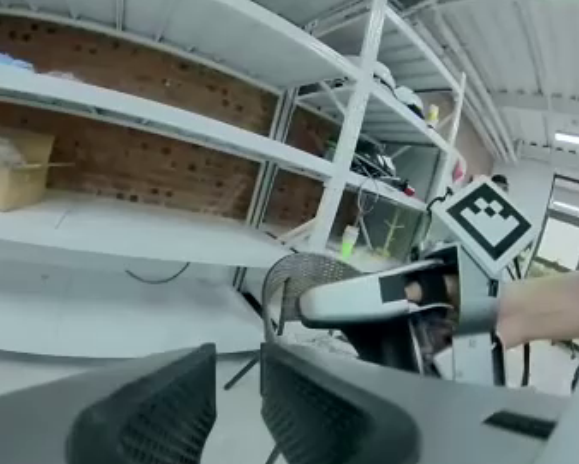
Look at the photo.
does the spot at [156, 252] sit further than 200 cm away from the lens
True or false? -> false
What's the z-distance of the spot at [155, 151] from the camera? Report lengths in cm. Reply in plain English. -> Maybe 119.9 cm.
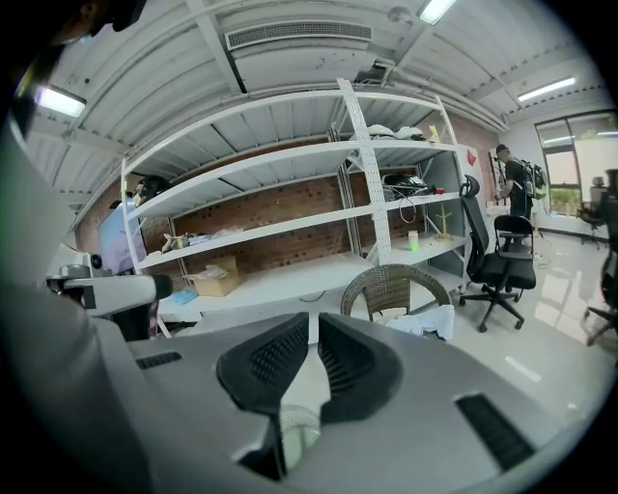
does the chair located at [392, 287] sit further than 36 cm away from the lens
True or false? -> true
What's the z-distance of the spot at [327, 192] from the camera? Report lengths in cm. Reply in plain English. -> Maybe 145.6 cm.
